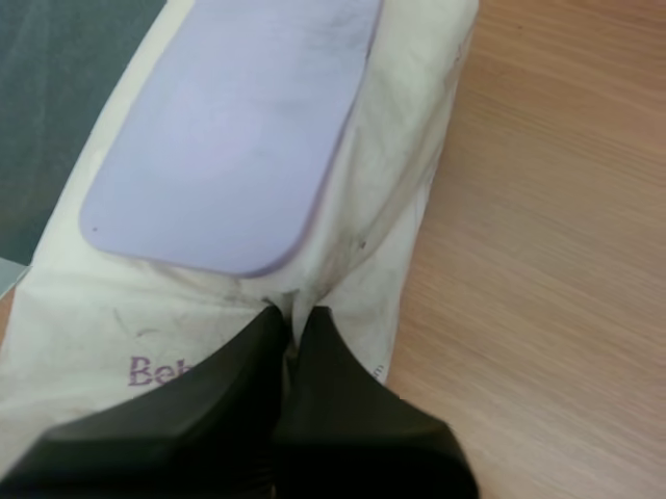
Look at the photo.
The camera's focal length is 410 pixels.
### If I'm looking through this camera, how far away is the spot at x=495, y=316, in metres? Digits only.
0.156

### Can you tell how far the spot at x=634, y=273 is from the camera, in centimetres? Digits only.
15.9

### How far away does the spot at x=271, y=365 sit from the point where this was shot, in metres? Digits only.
0.099

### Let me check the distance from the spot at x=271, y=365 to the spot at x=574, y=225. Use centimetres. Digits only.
14.1

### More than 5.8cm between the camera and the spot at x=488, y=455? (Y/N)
Y.

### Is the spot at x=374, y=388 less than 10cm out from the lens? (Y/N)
Y.

